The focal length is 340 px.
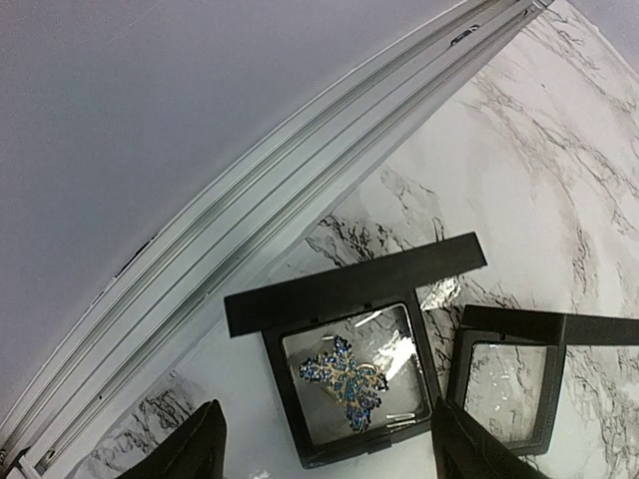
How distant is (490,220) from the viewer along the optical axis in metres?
0.166

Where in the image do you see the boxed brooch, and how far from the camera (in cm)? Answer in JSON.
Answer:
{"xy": [344, 385], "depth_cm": 13.8}

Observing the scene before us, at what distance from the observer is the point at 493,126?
17.8 centimetres

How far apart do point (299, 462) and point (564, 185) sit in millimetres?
220

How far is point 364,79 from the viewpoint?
0.196 meters

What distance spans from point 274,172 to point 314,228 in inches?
1.76

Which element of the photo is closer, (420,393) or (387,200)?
(420,393)

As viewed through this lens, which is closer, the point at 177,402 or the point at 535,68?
the point at 177,402

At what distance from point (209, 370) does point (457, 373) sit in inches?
4.54

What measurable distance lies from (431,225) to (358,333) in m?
0.065

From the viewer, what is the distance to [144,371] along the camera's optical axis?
5.56 inches

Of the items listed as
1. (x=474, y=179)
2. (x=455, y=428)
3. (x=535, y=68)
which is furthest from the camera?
(x=535, y=68)

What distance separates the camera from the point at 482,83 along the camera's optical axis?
7.24 inches

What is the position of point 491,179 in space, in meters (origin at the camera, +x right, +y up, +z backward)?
(0.093, 0.038, -0.171)

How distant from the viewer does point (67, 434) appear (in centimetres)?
12.9

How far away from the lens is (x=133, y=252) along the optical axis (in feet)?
0.528

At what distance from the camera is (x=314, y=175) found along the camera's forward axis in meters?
0.175

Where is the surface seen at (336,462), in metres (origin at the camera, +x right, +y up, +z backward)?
(0.005, -0.103, -0.138)
